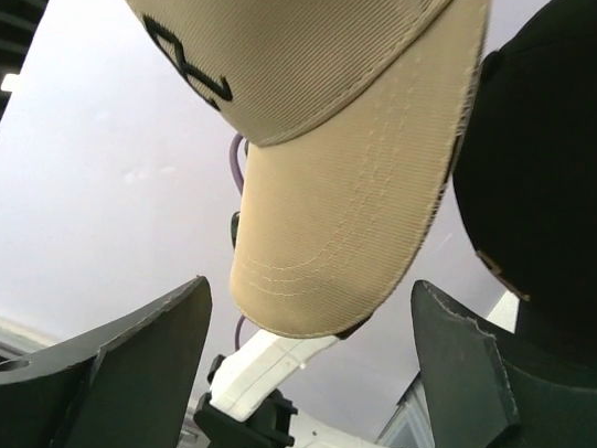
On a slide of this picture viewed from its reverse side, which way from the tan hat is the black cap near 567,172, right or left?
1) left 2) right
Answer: 1
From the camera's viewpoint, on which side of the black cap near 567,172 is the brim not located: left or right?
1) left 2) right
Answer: 2
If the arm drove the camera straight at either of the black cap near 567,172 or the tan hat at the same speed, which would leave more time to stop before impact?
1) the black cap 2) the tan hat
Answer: 1
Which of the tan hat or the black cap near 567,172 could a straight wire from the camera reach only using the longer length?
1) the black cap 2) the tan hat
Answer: 1
